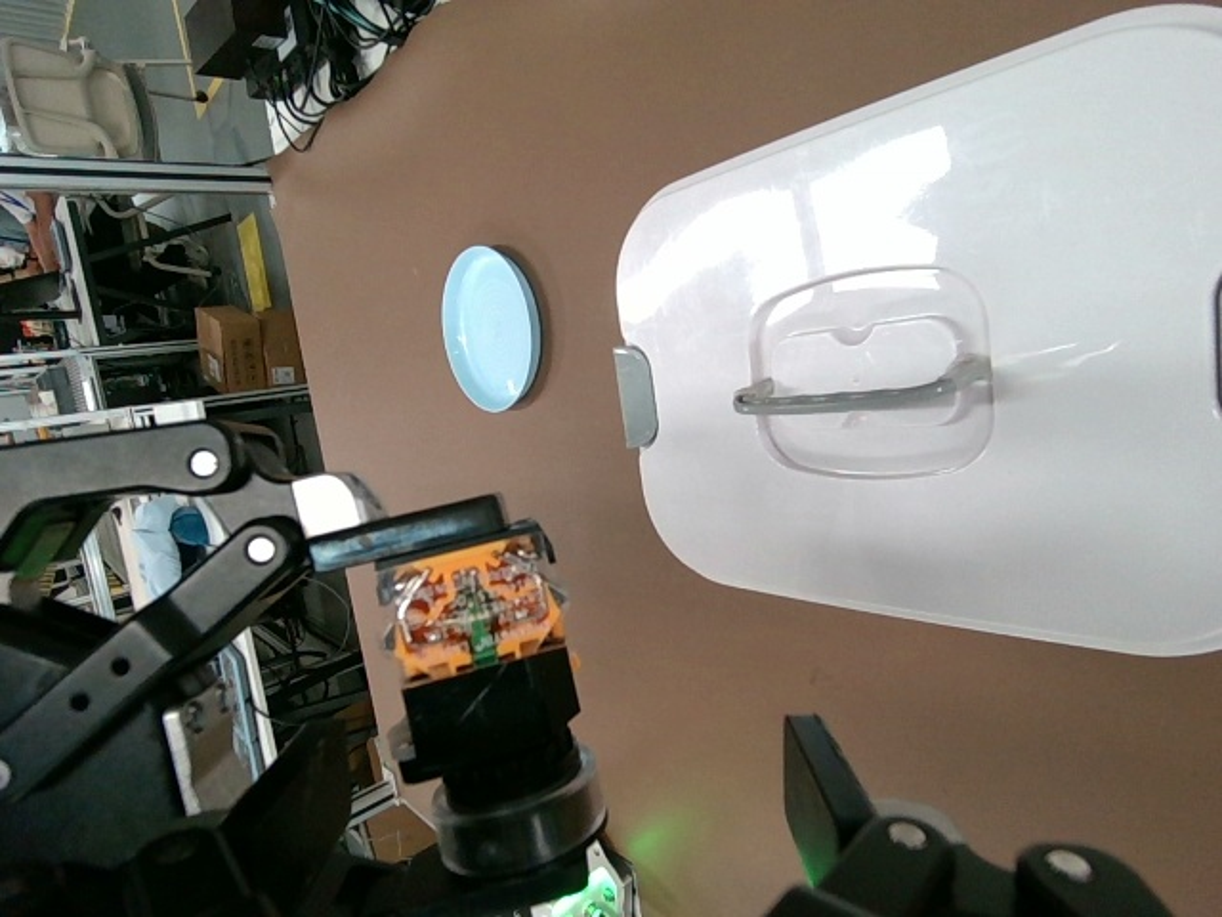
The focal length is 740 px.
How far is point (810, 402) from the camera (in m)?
0.364
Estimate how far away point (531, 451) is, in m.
0.852
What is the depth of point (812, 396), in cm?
36.6
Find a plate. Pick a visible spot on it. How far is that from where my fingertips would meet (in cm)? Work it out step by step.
Where the fingertips would meet: pixel (566, 730), depth ≈ 16.4 cm
Plate: pixel (489, 310), depth ≈ 84.0 cm
Ahead = object depth - fingertip depth = 84.0 - 16.4 = 67.6 cm
Right of the fingertips ≈ -13.2 cm
Down from the fingertips ≈ -23.1 cm
Straight-line distance = √(ahead² + right² + down²) = √(67.6² + (-13.2)² + (-23.1)²) = 72.6 cm
